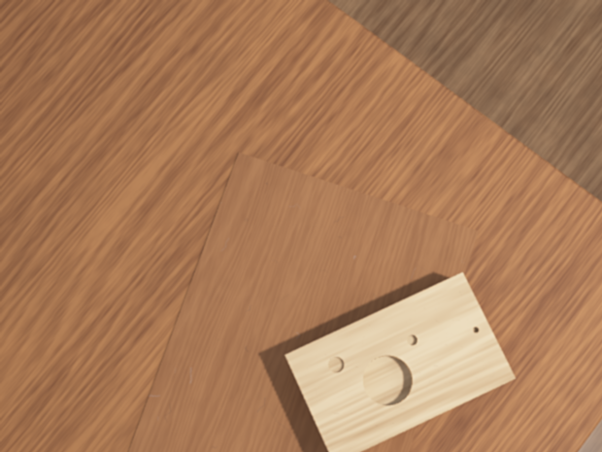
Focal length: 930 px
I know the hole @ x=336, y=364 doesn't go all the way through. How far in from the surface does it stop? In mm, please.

4

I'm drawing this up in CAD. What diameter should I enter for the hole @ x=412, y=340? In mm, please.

9

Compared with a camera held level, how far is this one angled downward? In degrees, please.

79

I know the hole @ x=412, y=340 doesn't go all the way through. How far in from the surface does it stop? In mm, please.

6

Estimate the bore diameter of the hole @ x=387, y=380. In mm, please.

40

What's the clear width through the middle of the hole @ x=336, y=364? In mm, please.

13

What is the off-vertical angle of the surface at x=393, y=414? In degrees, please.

90

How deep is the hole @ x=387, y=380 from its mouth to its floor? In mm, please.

14

